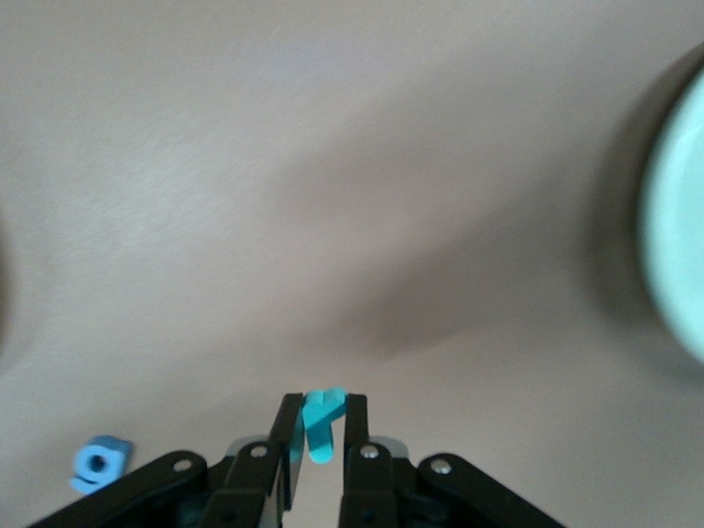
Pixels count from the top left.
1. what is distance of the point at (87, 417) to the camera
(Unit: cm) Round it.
Roughly 23 centimeters
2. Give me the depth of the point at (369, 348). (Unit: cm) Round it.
Roughly 23 centimeters
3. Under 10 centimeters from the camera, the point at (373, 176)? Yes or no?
No
